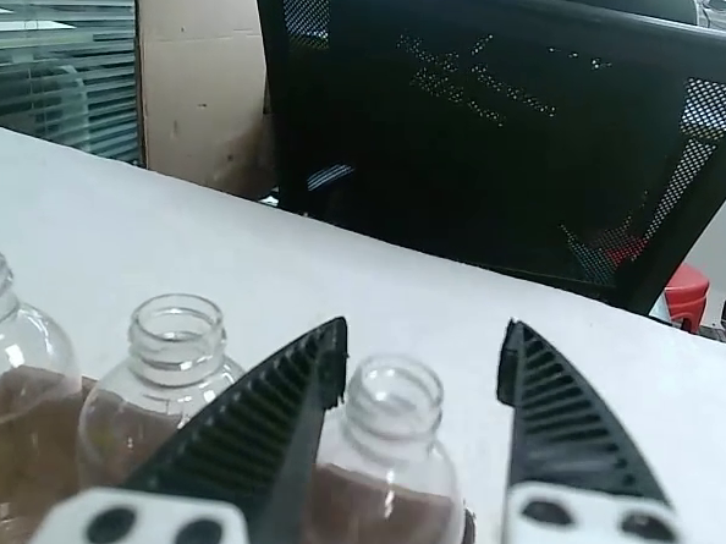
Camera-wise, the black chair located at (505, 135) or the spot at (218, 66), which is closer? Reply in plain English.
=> Comparing the black chair located at (505, 135) and the spot at (218, 66), the smaller distance from the camera belongs to the black chair located at (505, 135).
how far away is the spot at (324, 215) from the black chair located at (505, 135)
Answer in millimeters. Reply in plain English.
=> The Euclidean distance from the black chair located at (505, 135) to the spot at (324, 215) measures 246 mm.
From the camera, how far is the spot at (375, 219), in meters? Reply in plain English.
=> The depth of the spot at (375, 219) is 0.658 m.
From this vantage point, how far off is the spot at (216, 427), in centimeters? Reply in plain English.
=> The depth of the spot at (216, 427) is 9.7 cm.
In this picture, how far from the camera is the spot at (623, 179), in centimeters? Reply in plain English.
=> The depth of the spot at (623, 179) is 54.2 cm.
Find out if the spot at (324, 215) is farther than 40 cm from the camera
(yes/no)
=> yes
